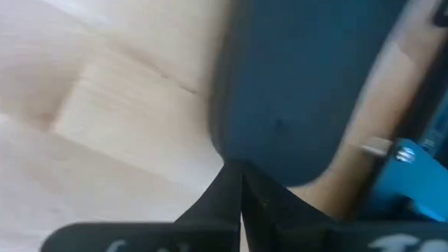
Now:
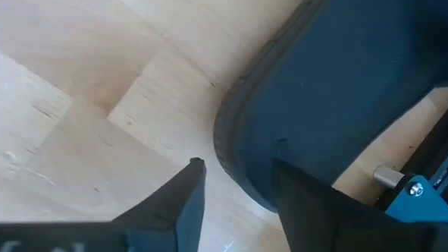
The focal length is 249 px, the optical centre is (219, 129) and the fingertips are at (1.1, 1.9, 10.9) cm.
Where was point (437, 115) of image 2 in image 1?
[417, 72]
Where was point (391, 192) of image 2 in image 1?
[381, 161]
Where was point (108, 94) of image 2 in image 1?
[46, 105]
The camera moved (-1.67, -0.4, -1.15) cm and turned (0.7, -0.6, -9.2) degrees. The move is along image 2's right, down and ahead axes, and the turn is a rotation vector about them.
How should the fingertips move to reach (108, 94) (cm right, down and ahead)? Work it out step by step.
Same point in image 1: (46, 105)
Lens distortion: small
Corrected for the turn = (46, 105) rotated by (-0.7, 0.6, 9.2) degrees = (56, 81)
Disparity in x = 56 - 108 = -52 px
Pixels from centre = 56 - 219 = -163 px
Depth = (focal length * move right - pixels from centre * move ahead) / disparity = (249 * (-1.67) - (-163) * (-1.15)) / (-52) = (-415.83 - 187.45) / (-52) = -603.28 / (-52) = 11.6 cm
Right of the camera = (x - centre x) * depth / focal length = (108 - 219) * 11.6 / 249 = -5.2 cm
Down from the camera = (y - centre y) * depth / focal length = (94 - 129) * 11.6 / 249 = -1.6 cm
From the fingertips = (right, down, depth) - fingertips = (-5.2, -1.6, 11.6) - (1.1, 1.9, 10.9) = (-6.3, -3.5, 0.7) cm
Between the fingers? no
